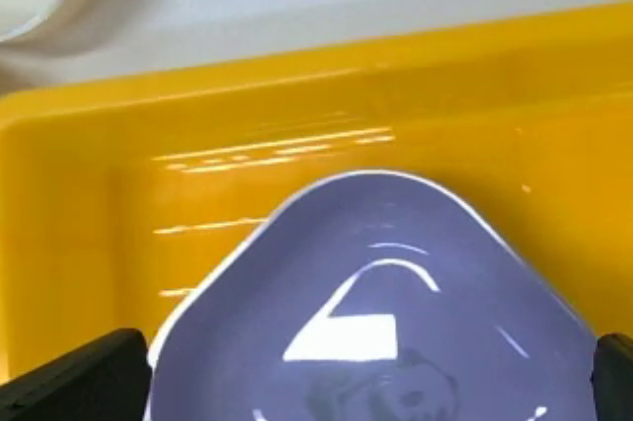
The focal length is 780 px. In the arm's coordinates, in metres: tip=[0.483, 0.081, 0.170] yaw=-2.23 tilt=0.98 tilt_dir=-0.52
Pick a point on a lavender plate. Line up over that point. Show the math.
Lavender plate: pixel (372, 410)
Where the gripper would land: (458, 339)
Gap right in the image ≈ -0.033 m
Gap up in the image ≈ -0.027 m
Image right, in the arm's axes = (cos(yaw), sin(yaw)) = (cos(-2.23), sin(-2.23)) = (-0.612, -0.790)
Image up, in the arm's axes = (-sin(yaw), cos(yaw)) = (0.790, -0.612)
Move = gap right × image right + gap up × image up = -0.033 × (-0.612, -0.790) + (-0.027) × (0.790, -0.612) = (-0.001, 0.043) m
Target = tip + move = (0.483, 0.081) + (-0.001, 0.043) = (0.482, 0.124) m
Distance to move = √((-0.001)² + 0.043²) = 0.043 m
Already lined up (within 0.02 m)? 0.043 ≥ 0.02, so no
